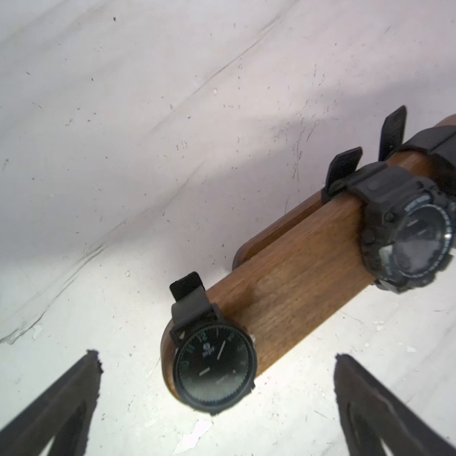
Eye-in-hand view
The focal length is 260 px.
Question: What's the sideways correction so the jaws line up with the brown wooden stand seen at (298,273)?
Answer: 42 millimeters right or so.

Question: Measure how far the black sport watch seen at (407,232) is from the gripper's fingertips.
Answer: That's about 111 millimeters.

Question: How far forward, along the gripper's axis, is the brown wooden stand from the tips of the jaws?
Answer: Estimated 49 millimeters.

